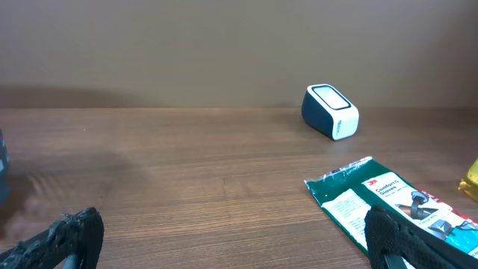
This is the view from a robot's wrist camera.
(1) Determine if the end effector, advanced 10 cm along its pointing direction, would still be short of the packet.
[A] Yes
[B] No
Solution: A
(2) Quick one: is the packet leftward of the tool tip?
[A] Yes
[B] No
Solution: B
